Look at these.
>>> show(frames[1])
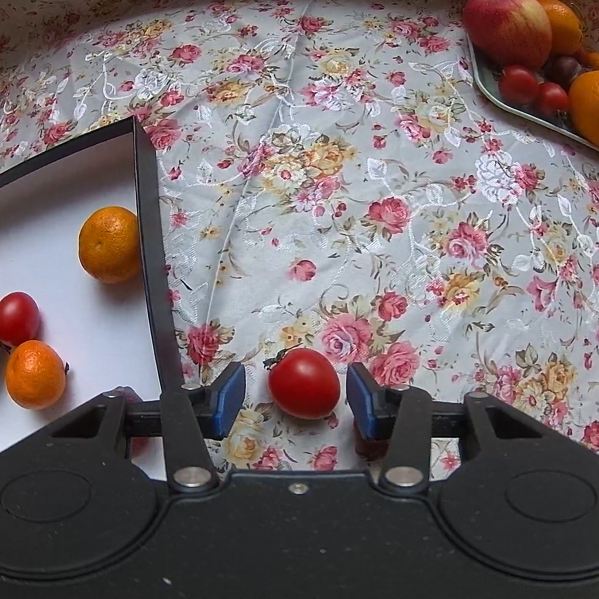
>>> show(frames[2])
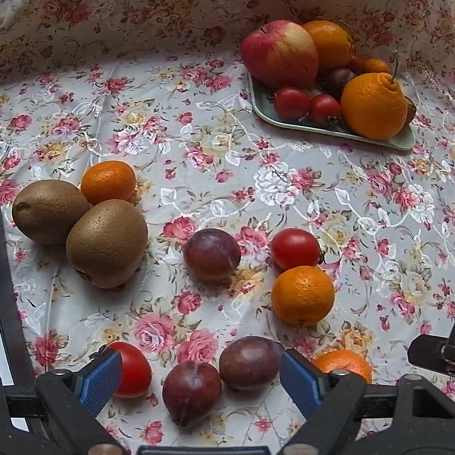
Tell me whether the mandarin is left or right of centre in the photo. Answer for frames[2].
right
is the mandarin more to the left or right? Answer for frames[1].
left
